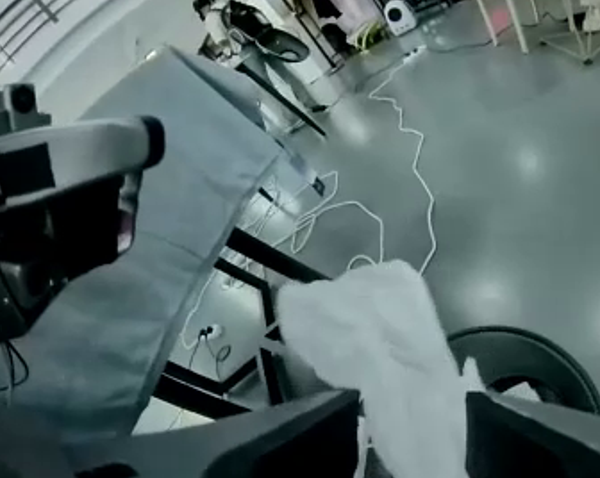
sensor-to-surface at (424,43) distance: 194 cm
sensor-to-surface at (361,170) distance: 125 cm
sensor-to-surface at (252,384) distance: 95 cm
sensor-to-surface at (400,116) distance: 130 cm
sensor-to-surface at (461,111) distance: 96 cm
sensor-to-surface at (579,91) distance: 55 cm
the surface at (165,181) depth: 49 cm
